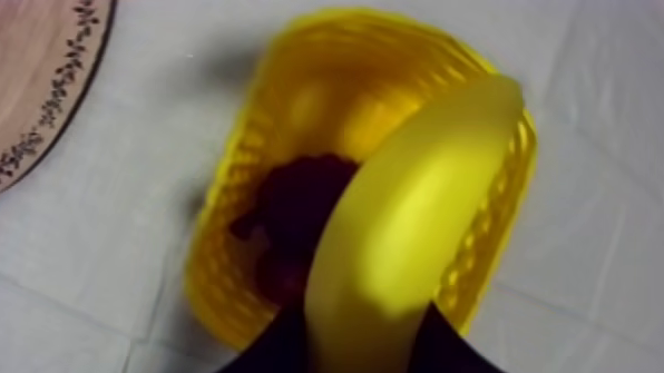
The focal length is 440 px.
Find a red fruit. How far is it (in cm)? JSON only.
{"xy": [282, 276], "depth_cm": 28.6}
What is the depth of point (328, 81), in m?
0.302
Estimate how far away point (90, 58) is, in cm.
24.9
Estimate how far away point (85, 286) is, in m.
0.287
